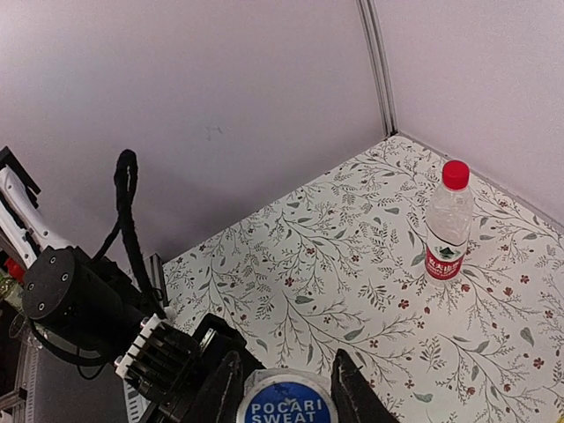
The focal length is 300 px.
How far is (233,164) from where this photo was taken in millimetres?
695

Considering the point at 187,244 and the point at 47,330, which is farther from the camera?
the point at 187,244

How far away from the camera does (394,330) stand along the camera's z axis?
1.321 feet

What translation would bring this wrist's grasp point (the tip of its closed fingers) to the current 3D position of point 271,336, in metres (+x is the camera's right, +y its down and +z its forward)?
(-0.020, 0.154, 0.370)

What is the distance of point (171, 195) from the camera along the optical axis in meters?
0.668

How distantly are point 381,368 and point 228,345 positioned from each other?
0.937 ft

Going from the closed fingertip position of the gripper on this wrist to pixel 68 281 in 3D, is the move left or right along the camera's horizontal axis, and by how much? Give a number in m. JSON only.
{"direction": "left", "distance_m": 0.136}

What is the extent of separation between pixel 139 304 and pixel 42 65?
0.512 metres

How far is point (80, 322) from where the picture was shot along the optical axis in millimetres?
155

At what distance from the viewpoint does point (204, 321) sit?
0.656ft

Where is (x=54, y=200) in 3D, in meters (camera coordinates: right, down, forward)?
(-0.518, -0.021, 0.544)

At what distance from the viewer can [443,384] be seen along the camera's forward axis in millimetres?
316

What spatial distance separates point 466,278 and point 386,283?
5.37 inches

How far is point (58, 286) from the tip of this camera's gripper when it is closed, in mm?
156

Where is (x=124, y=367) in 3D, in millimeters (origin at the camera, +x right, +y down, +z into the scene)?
(-72, 72, 111)

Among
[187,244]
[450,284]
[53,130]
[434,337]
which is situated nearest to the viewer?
[434,337]

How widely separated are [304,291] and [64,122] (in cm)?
57.6

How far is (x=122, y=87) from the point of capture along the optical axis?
504 millimetres

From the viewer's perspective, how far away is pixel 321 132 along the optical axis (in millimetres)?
747

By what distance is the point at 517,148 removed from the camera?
1.458 feet

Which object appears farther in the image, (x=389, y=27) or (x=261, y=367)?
(x=389, y=27)

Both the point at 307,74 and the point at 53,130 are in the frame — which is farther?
the point at 307,74

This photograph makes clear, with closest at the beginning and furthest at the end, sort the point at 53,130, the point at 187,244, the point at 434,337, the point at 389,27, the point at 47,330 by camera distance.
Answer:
the point at 47,330 < the point at 434,337 < the point at 53,130 < the point at 389,27 < the point at 187,244

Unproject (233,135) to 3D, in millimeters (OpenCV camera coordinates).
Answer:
(-113, -168, 658)

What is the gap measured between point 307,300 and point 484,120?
0.492m

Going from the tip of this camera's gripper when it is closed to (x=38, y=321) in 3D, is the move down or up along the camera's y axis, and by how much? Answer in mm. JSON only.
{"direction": "down", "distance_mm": 18}

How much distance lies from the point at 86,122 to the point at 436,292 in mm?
715
